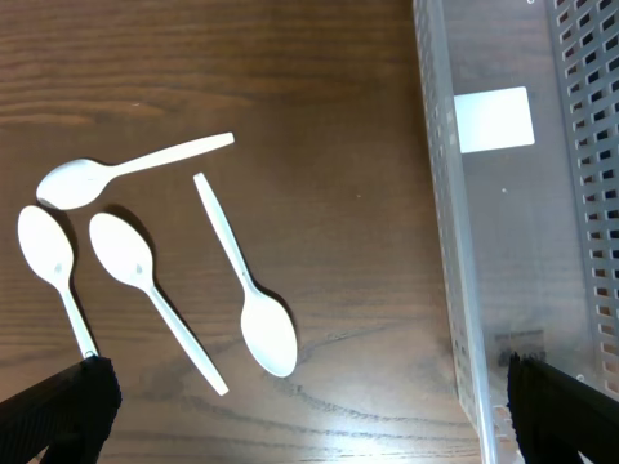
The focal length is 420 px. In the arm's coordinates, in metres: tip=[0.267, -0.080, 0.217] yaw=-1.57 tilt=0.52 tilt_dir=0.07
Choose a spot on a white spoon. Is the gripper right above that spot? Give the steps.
White spoon: at (121, 250)
Where the gripper would land: (316, 295)
Gap right in the image ≈ -0.152 m
Gap up in the image ≈ 0.033 m
Image right, in the arm's axes = (cos(yaw), sin(yaw)) = (cos(-1.57), sin(-1.57)) = (0.001, -1.000)
Image up, in the arm's axes = (-sin(yaw), cos(yaw)) = (1.000, 0.001)
Move = gap right × image right + gap up × image up = -0.152 × (0.001, -1.000) + 0.033 × (1.000, 0.001) = (0.033, 0.152) m
Target = tip + move = (0.267, -0.080) + (0.033, 0.152) = (0.300, 0.072) m
Length of the move = √(0.033² + 0.152²) = 0.156 m
Lined up (within 0.02 m)? 0.156 ≥ 0.02, so no
